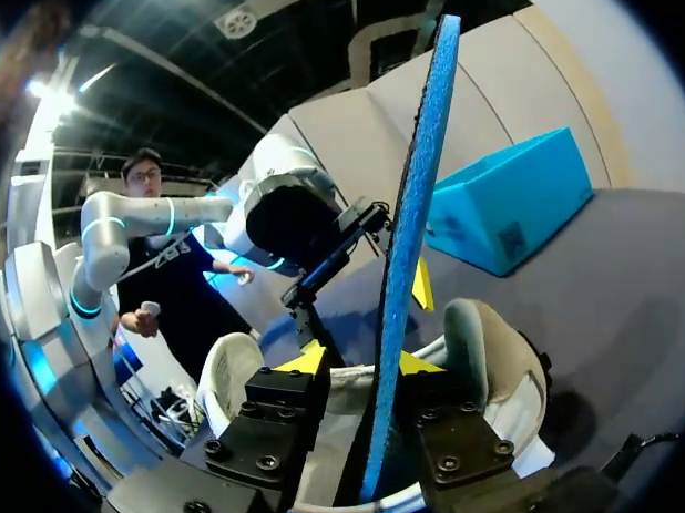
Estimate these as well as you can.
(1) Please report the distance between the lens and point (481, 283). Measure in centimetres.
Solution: 29.6
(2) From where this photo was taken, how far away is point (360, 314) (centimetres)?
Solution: 47.2
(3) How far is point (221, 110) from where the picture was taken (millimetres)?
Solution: 3770
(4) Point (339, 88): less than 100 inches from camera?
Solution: no
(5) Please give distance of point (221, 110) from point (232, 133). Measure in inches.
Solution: 35.4
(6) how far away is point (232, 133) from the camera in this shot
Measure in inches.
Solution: 183.3
